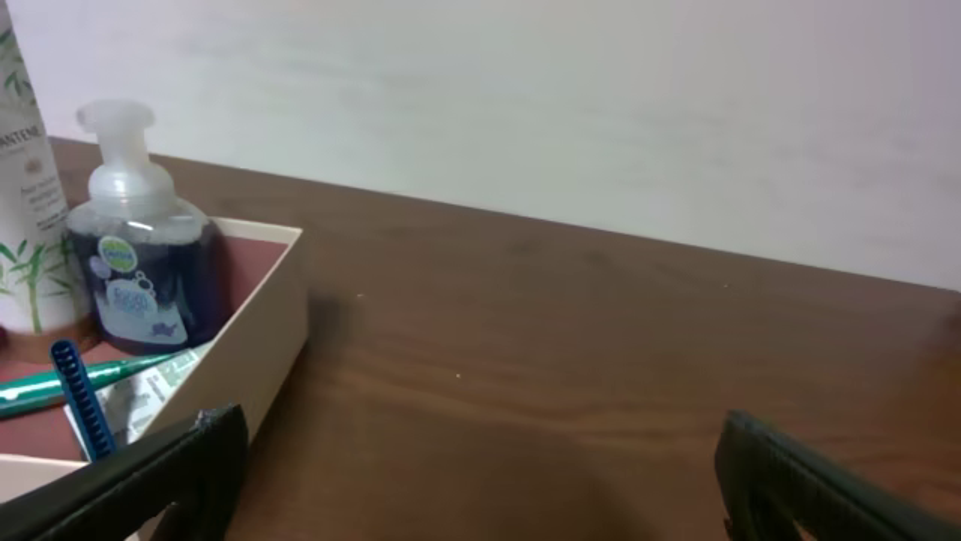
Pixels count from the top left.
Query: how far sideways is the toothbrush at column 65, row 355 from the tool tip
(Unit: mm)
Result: 200 mm left
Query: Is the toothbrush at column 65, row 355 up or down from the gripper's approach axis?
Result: down
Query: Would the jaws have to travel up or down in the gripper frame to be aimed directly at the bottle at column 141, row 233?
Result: down
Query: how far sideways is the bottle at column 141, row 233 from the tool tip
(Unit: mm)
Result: 190 mm left
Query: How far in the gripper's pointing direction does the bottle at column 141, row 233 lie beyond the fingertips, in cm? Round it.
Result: approx. 18 cm
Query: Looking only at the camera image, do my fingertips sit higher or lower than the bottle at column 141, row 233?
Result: lower
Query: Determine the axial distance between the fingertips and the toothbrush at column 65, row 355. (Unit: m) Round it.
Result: approx. 0.12 m
